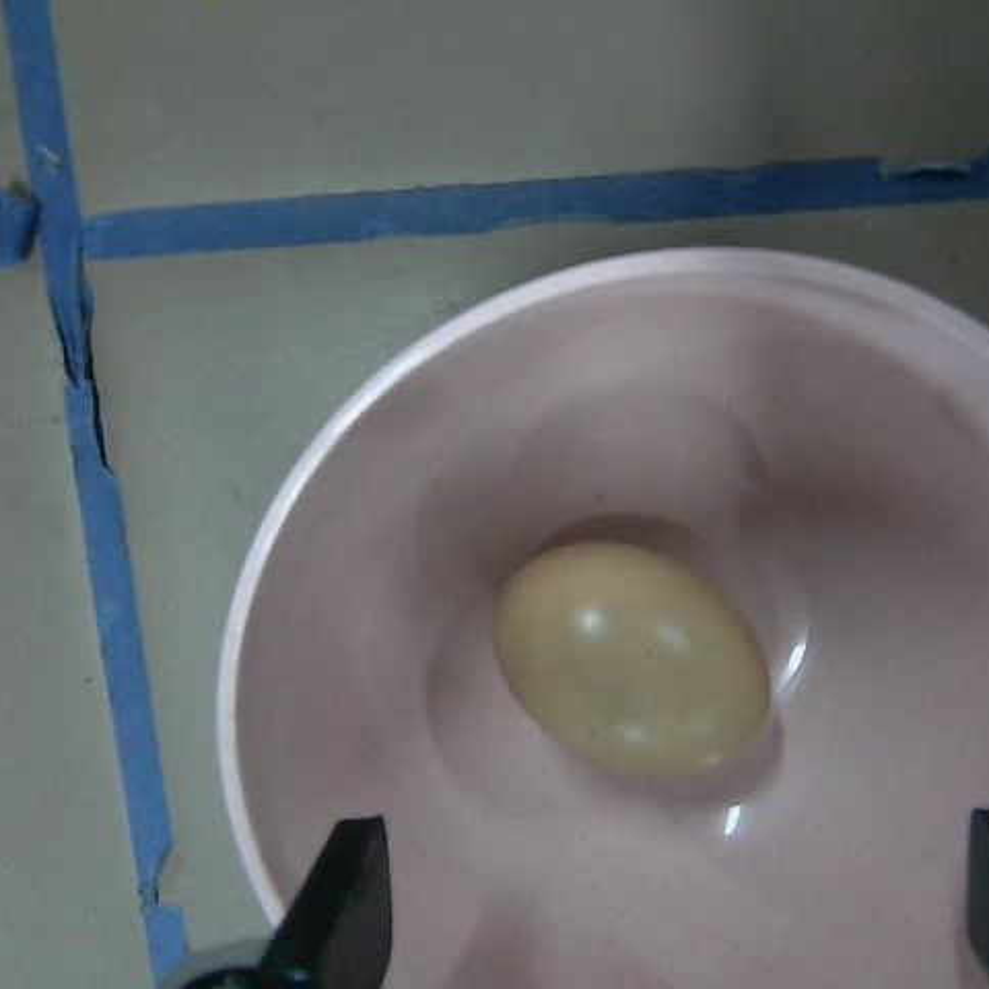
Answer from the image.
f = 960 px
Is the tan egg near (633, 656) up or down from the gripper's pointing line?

up

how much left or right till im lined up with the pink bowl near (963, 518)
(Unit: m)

0.055 m to the right

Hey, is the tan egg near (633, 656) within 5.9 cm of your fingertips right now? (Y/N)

Y

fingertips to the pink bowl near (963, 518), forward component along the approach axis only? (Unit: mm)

24 mm

